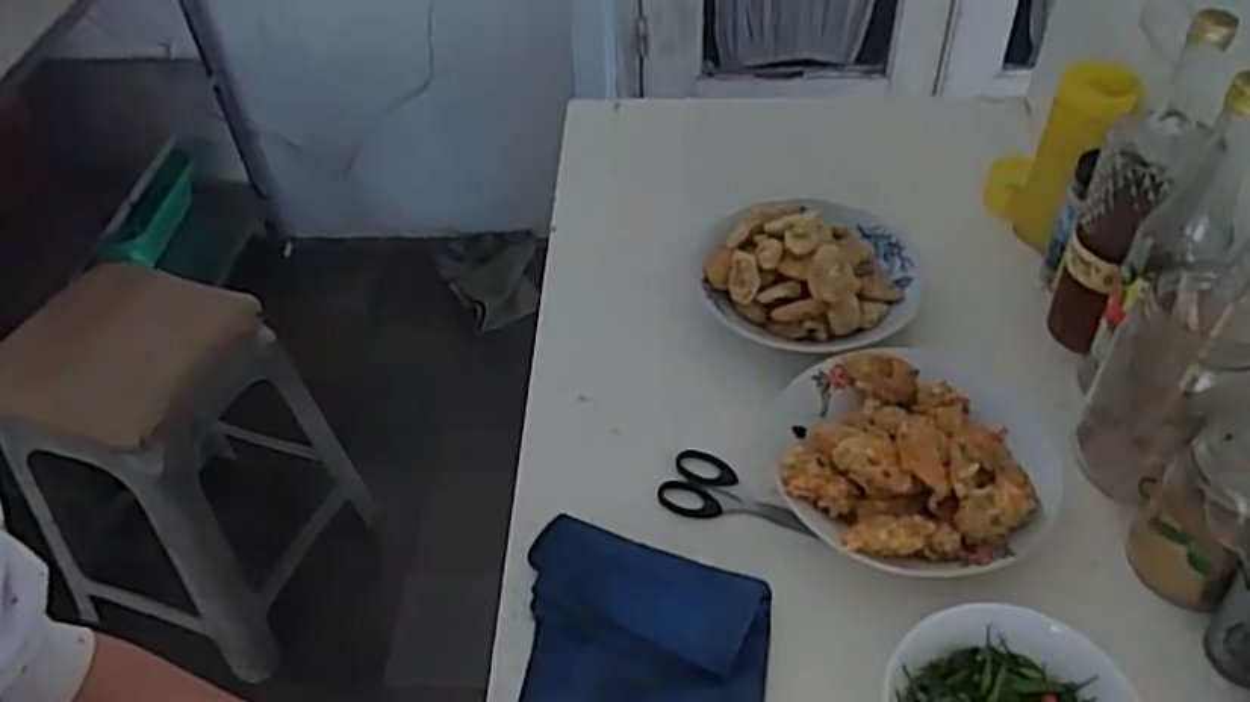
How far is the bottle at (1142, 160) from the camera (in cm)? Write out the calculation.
Opposite edges: (1230, 11), (1050, 334)
True span ≈ 27.9 cm
Span in the image = √((1230 − 1050)² + (334 − 11)²) = 370 px
Focal length ≈ 990 px
Distance = focal length × true span ÷ span in the image = 990 × 27.9 ÷ 370 = 74.7 cm
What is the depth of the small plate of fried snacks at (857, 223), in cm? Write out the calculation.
Opposite edges: (700, 277), (918, 277)
True span ≈ 18.8 cm
Span in the image = 918 − 700 = 218 px
Distance = focal length × true span ÷ span in the image = 990 × 18.8 ÷ 218 = 85.4 cm
